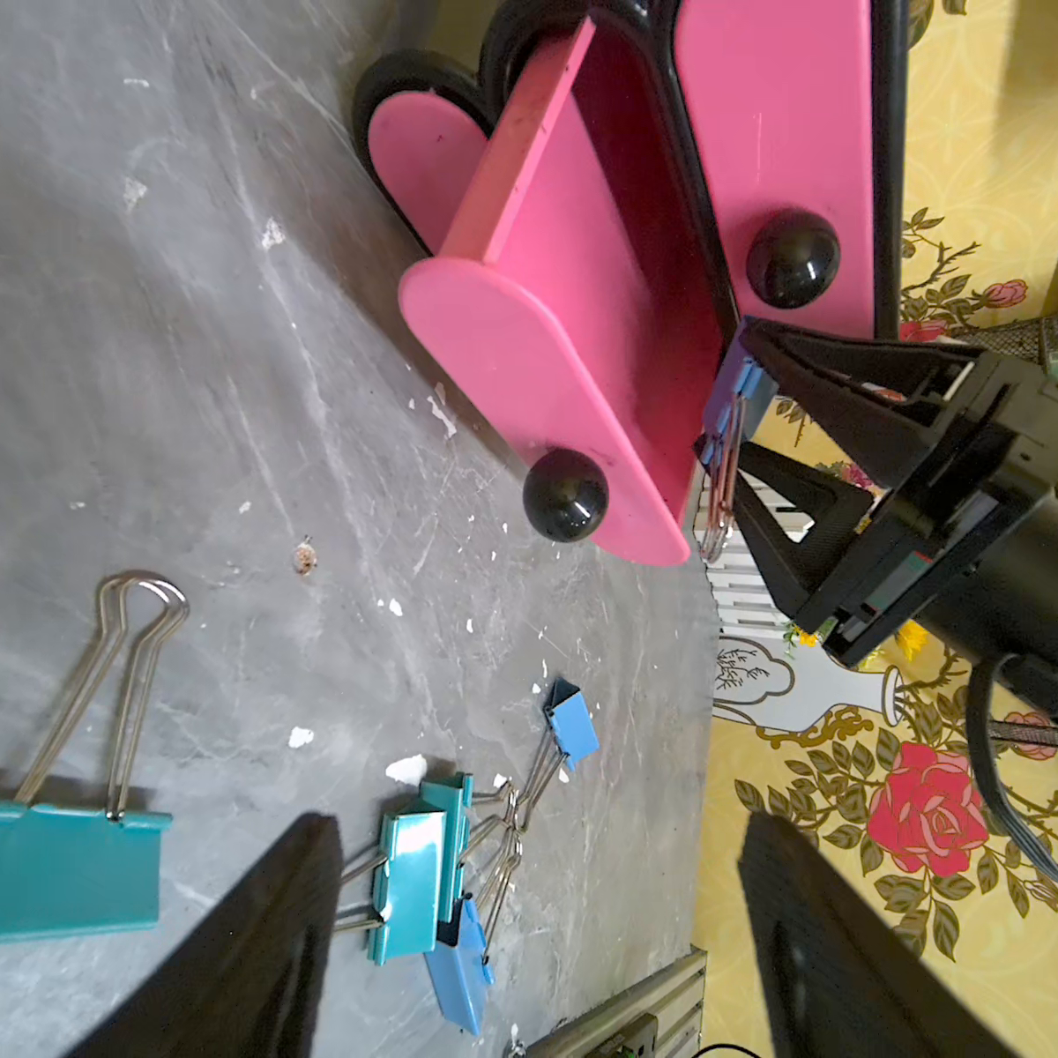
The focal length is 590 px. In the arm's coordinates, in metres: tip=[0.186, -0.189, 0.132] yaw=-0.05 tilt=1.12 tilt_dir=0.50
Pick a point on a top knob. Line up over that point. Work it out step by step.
Top knob: at (790, 262)
Where the gripper would land: (121, 721)
Error right in the image ~ 0.133 m
Error up in the image ~ 0.133 m
Image right, in the arm's axes = (cos(yaw), sin(yaw)) = (cos(-0.05), sin(-0.05)) = (0.999, -0.050)
Image up, in the arm's axes = (-sin(yaw), cos(yaw)) = (0.050, 0.999)
Move = error right * image right + error up * image up = 0.133 * (0.999, -0.050) + 0.133 * (0.050, 0.999) = (0.140, 0.126) m
New position = tip + move = (0.186, -0.189) + (0.140, 0.126) = (0.326, -0.063) m
Length of the move = sqrt(0.140**2 + 0.126**2) = 0.188 m
Lined up to begin with (within 0.02 m)? 0.188 >= 0.02, so no
